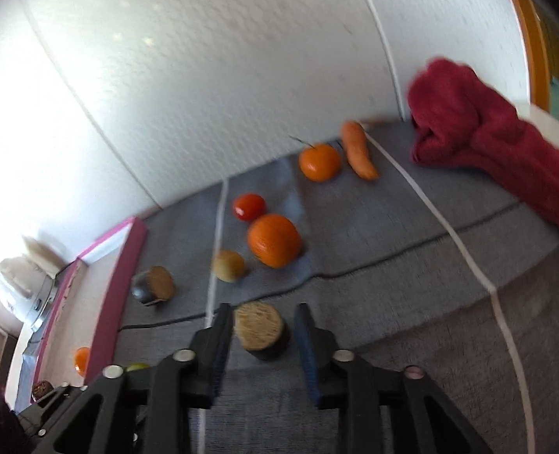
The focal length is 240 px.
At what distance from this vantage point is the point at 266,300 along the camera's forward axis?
167 millimetres

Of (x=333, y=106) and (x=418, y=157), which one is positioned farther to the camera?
(x=333, y=106)

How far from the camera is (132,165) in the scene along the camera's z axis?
0.300 meters

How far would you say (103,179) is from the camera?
30.3 centimetres

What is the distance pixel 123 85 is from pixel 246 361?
338 millimetres

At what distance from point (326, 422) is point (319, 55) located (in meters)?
0.338

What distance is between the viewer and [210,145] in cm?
29.9

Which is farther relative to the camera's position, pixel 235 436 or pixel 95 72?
pixel 95 72

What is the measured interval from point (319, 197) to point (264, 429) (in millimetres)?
196

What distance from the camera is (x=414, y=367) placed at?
0.066 m

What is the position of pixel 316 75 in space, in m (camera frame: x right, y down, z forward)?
(0.048, -0.185, 0.249)

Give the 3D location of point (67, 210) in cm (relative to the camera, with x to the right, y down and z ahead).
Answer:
(-40.3, -4.2, 32.6)

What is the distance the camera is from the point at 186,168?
318 mm

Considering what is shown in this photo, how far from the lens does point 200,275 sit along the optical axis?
21.4 cm

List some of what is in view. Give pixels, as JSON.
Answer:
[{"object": "white kettle", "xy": [22, 286]}]

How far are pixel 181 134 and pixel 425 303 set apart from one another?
31.9cm

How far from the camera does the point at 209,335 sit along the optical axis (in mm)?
87

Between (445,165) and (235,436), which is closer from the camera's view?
(235,436)
